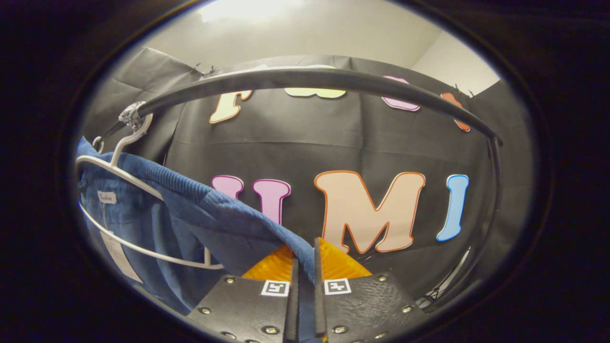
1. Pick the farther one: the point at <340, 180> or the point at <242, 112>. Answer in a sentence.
The point at <242, 112> sits farther back.
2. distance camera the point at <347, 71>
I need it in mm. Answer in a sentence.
The depth is 68 mm.
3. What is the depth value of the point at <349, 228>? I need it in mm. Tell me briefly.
387 mm from the camera.
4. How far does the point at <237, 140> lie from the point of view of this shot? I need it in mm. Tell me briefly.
Roughly 470 mm from the viewpoint.
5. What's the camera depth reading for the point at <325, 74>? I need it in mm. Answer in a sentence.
It's about 71 mm away.
